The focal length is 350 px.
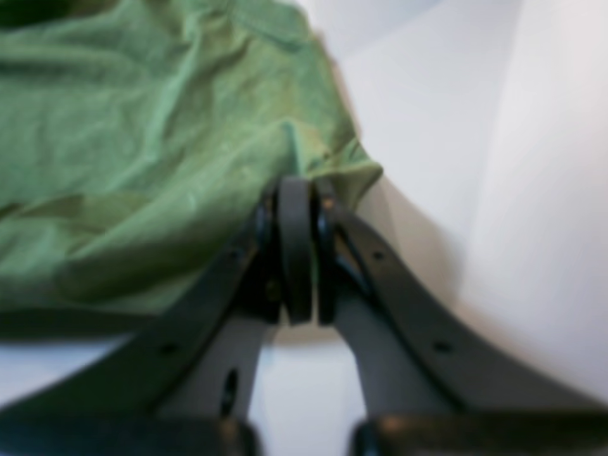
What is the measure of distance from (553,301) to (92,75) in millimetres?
294

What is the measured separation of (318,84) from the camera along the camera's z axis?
0.642 feet

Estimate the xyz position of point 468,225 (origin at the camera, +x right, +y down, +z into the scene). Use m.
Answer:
(0.100, -0.002, 0.209)

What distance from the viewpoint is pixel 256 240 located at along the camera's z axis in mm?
90

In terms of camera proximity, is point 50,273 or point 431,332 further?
point 50,273

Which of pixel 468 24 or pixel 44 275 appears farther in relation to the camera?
pixel 468 24

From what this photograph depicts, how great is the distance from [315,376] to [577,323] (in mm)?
156

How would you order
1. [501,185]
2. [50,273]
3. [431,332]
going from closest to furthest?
[431,332]
[50,273]
[501,185]

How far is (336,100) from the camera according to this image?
7.58 inches

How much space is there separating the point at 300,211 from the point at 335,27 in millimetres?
192

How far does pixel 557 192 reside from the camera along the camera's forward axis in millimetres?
217

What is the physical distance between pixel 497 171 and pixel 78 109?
0.248m

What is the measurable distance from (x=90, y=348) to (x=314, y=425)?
0.386 ft

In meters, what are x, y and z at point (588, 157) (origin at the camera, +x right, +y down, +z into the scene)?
(0.188, -0.047, 0.225)

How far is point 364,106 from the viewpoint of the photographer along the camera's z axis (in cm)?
22.2

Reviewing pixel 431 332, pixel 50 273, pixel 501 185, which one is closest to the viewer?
pixel 431 332

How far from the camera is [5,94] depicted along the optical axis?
0.187m

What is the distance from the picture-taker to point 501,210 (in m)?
0.212

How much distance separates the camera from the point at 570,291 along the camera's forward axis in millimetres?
203

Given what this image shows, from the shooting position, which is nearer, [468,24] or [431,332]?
[431,332]

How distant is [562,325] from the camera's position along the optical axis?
0.652 ft

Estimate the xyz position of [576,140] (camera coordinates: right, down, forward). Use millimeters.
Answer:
(181, -58, 227)

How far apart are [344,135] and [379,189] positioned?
0.135 ft
